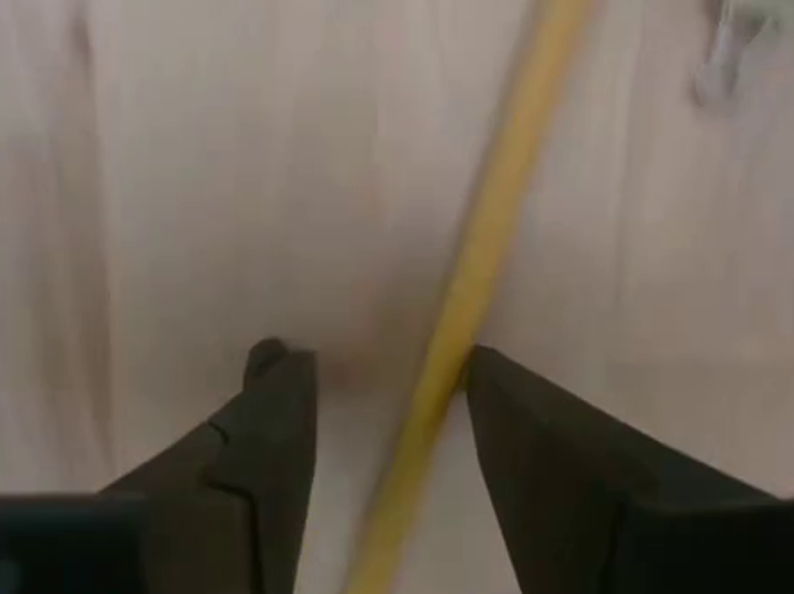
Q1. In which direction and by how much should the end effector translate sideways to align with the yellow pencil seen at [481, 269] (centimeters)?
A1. Right: 1.3 centimeters

